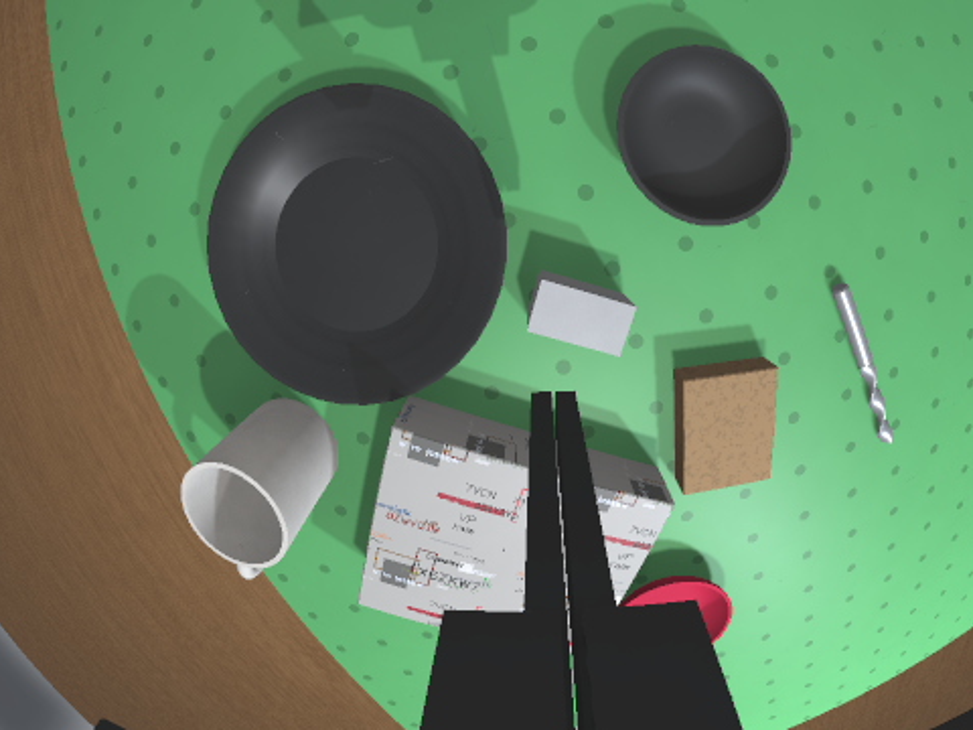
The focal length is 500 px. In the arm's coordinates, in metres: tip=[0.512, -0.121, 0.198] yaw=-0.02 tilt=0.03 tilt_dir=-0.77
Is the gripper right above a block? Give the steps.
Block: pixel (580, 313)
Spot straight below the gripper: (542, 320)
Offset right in the picture: about 0.017 m
Offset up in the picture: about 0.011 m
Picture right, in the arm's axes = (cos(yaw), sin(yaw)) = (cos(-0.02), sin(-0.02)) = (1.000, -0.020)
Picture up, in the arm's axes = (-sin(yaw), cos(yaw)) = (0.020, 1.000)
Move = offset right * picture right + offset up * picture up = 0.017 * (1.000, -0.020) + 0.011 * (0.020, 1.000) = (0.017, 0.011) m
Target = tip + move = (0.512, -0.121) + (0.017, 0.011) = (0.529, -0.110) m
Length of the move = sqrt(0.017^2 + 0.011^2) = 0.02025 m
Lined up (within 0.02 m)? 0.02025 >= 0.02, so no
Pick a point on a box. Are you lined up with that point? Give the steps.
Box: pixel (479, 516)
Spot straight below the gripper: (542, 320)
Offset right in the picture: about -0.037 m
Offset up in the picture: about -0.096 m
Picture right, in the arm's axes = (cos(yaw), sin(yaw)) = (cos(-0.02), sin(-0.02)) = (1.000, -0.020)
Picture up, in the arm's axes = (-sin(yaw), cos(yaw)) = (0.020, 1.000)
Move = offset right * picture right + offset up * picture up = -0.037 * (1.000, -0.020) + (-0.096) * (0.020, 1.000) = (-0.039, -0.095) m
Target = tip + move = (0.512, -0.121) + (-0.039, -0.095) = (0.473, -0.216) m
Length of the move = sqrt((-0.039)^2 + (-0.095)^2) = 0.103 m
Lined up (within 0.02 m)? 0.103 >= 0.02, so no
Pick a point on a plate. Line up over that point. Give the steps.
Plate: pixel (357, 244)
Spot straight below the gripper: (542, 320)
Offset right in the picture: about -0.098 m
Offset up in the picture: about 0.047 m
Picture right, in the arm's axes = (cos(yaw), sin(yaw)) = (cos(-0.02), sin(-0.02)) = (1.000, -0.020)
Picture up, in the arm's axes = (-sin(yaw), cos(yaw)) = (0.020, 1.000)
Move = offset right * picture right + offset up * picture up = -0.098 * (1.000, -0.020) + 0.047 * (0.020, 1.000) = (-0.097, 0.049) m
Target = tip + move = (0.512, -0.121) + (-0.097, 0.049) = (0.415, -0.072) m
Length of the move = sqrt((-0.097)^2 + 0.049^2) = 0.109 m
Already lined up (within 0.02 m)? 0.109 >= 0.02, so no
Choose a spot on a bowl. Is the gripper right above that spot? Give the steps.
Bowl: pixel (704, 134)
Spot straight below the gripper: (542, 320)
Offset right in the picture: about 0.087 m
Offset up in the picture: about 0.101 m
Picture right, in the arm's axes = (cos(yaw), sin(yaw)) = (cos(-0.02), sin(-0.02)) = (1.000, -0.020)
Picture up, in the arm's axes = (-sin(yaw), cos(yaw)) = (0.020, 1.000)
Move = offset right * picture right + offset up * picture up = 0.087 * (1.000, -0.020) + 0.101 * (0.020, 1.000) = (0.089, 0.099) m
Target = tip + move = (0.512, -0.121) + (0.089, 0.099) = (0.601, -0.022) m
Length of the move = sqrt(0.089^2 + 0.099^2) = 0.133 m
Lined up (within 0.02 m)? 0.133 >= 0.02, so no
